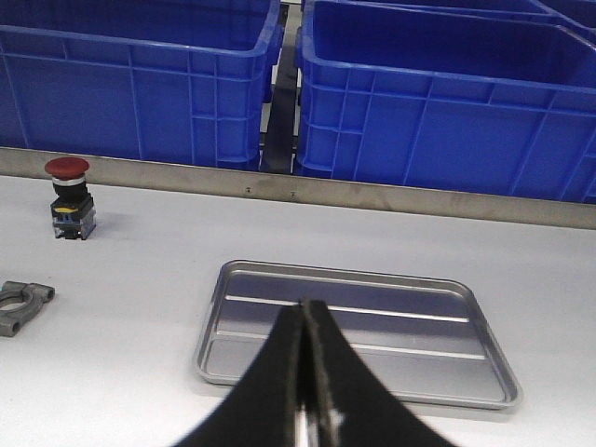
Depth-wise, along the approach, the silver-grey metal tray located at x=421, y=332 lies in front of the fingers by two hundred thirty-three millimetres.
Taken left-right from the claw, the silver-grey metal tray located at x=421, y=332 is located one hundred two millimetres right.
